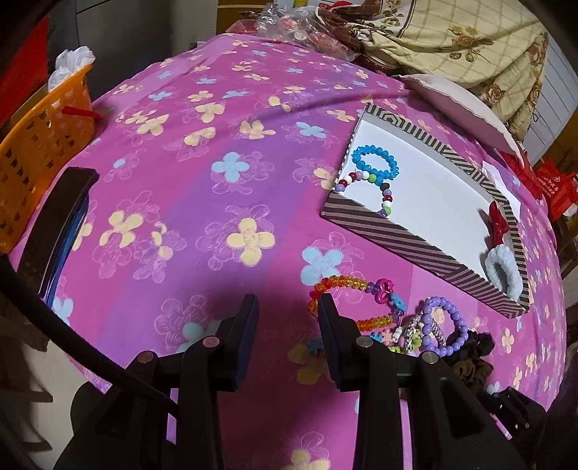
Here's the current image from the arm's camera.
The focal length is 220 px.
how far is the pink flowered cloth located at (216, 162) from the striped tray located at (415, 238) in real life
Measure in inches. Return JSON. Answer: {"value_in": 8.1}
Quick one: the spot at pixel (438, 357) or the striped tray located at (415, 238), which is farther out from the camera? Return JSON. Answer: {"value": "striped tray located at (415, 238)"}
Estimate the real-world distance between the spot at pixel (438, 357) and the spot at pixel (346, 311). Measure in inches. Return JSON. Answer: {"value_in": 4.2}
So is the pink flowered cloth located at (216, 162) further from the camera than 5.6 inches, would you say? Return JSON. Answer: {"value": true}
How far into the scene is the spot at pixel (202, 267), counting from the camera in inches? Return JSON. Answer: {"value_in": 6.5}
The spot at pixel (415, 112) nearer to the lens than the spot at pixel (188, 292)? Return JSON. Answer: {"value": false}
